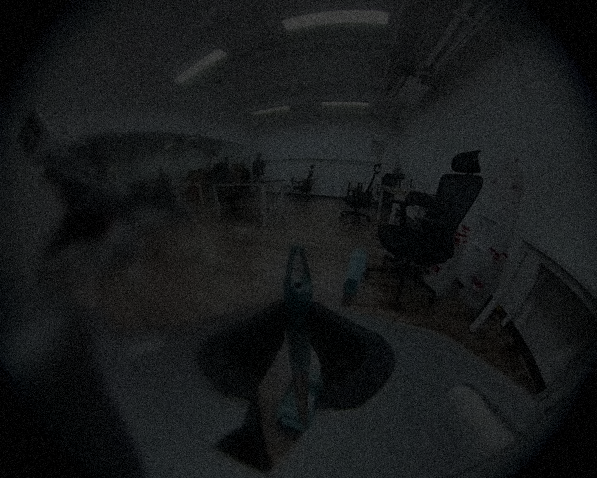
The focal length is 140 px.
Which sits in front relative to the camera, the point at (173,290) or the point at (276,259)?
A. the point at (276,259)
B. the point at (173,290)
B.
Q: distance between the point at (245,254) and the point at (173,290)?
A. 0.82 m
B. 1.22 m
A.
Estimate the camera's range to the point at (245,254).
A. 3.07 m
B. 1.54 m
B.
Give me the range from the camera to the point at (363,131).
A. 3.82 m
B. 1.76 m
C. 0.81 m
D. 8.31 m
A.
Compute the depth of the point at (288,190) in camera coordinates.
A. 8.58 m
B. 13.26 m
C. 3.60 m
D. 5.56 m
D.
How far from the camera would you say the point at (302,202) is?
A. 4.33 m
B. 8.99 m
A.
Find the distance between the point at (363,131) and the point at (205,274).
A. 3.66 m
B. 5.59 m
B.
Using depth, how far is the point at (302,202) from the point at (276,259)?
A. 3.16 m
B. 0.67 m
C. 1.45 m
A.
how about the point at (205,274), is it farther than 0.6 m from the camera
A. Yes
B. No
A.
